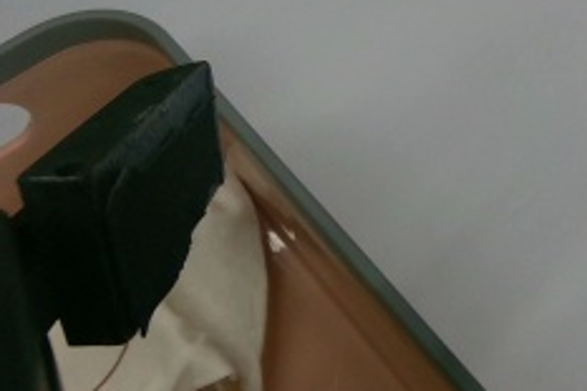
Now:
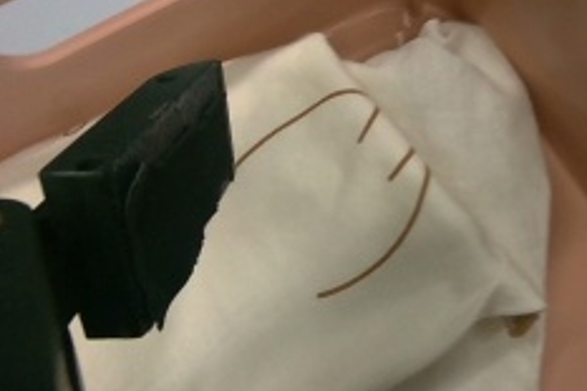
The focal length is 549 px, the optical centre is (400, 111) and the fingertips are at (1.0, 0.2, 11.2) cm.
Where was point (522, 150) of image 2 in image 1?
[240, 255]
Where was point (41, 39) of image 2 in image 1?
out of view
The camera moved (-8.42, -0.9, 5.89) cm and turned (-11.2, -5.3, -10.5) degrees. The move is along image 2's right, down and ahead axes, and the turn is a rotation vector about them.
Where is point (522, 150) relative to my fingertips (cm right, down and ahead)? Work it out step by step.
Match in image 1: (240, 255)
Lens distortion: small
Without the rotation = (240, 255) rotated by (11.2, 5.3, 10.5) degrees = (284, 118)
Disparity in x = 284 - 522 = -238 px
Pixels from centre = 284 - 400 = -116 px
Depth = (focal length · move right - pixels from centre · move ahead) / disparity = (549 · (-8.42) - (-116) · 5.89) / (-238) = (-4622.58 - (-683.24)) / (-238) = -3939.34 / (-238) = 16.6 cm
Right of the camera = (x - centre x) · depth / focal length = (522 - 400) · 16.6 / 549 = 3.7 cm
Down from the camera = (y - centre y) · depth / focal length = (150 - 111) · 16.6 / 549 = 1.2 cm
From the fingertips = (right, down, depth) - fingertips = (3.7, 1.2, 16.6) - (1.0, 0.2, 11.2) = (2.7, 1.0, 5.4) cm
Between the fingers? no
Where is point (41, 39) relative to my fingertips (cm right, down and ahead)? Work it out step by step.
Match in image 1: out of view, so can't triangulate
Estimated depth ≈ 21.6 cm
Right of the camera ≈ -14.3 cm
Down from the camera ≈ -2.9 cm
From the fingertips = (right, down, depth) - fingertips = (-14.3, -2.9, 21.6) - (1.0, 0.2, 11.2) = (-15.3, -3.1, 10.4) cm
Between the fingers? no
